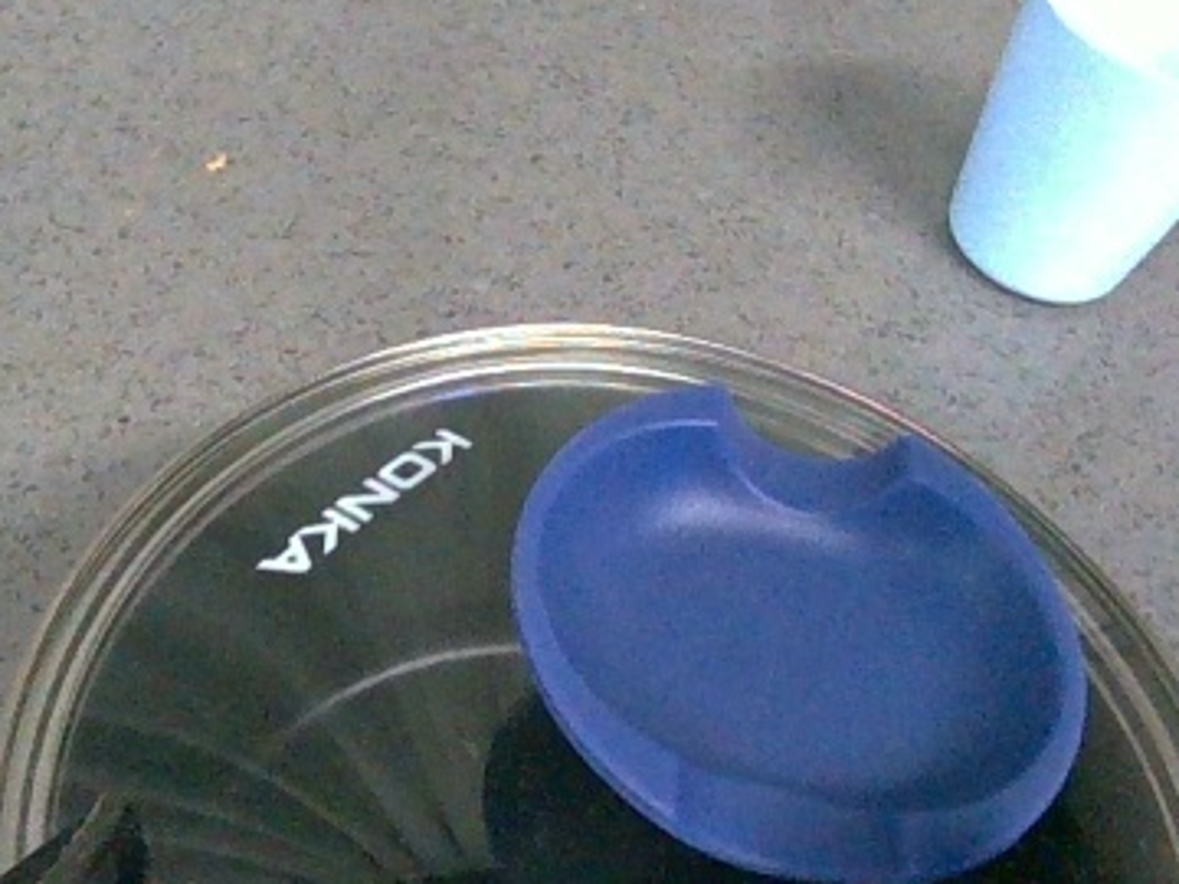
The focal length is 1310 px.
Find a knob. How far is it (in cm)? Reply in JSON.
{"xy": [797, 630], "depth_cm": 13.8}
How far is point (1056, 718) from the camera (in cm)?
12.8
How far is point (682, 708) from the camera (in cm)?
12.9
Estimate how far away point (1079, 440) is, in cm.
35.6
